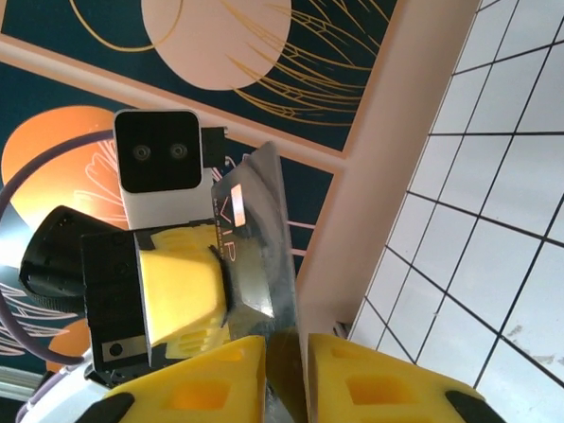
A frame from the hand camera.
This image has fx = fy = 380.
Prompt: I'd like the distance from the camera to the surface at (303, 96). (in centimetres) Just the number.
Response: 66.9

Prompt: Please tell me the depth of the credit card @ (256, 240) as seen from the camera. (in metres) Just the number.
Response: 0.093

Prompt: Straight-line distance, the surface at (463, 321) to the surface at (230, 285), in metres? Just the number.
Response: 0.376

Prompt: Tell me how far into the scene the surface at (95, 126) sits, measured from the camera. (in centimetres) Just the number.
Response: 64.4

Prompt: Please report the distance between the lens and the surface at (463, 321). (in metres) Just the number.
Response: 0.408

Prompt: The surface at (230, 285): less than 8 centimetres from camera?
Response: No

